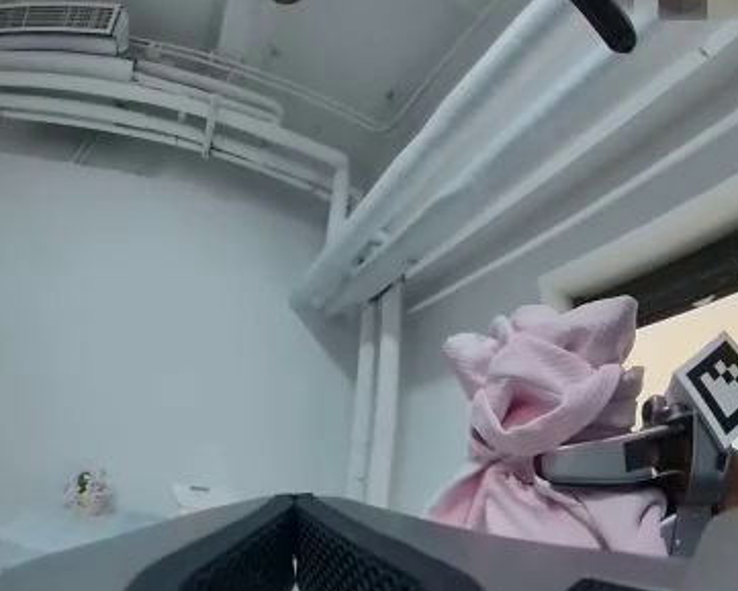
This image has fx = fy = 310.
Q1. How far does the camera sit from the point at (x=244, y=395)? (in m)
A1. It's about 1.454 m away.

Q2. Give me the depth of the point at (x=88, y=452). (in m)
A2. 0.923 m from the camera.

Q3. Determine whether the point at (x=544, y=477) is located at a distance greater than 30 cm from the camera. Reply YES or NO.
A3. NO

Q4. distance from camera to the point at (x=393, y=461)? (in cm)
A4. It's about 140.4 cm away.

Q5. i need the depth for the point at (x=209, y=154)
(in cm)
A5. It's roughly 163.5 cm from the lens.

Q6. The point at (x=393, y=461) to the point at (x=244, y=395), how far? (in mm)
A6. Estimated: 839 mm.

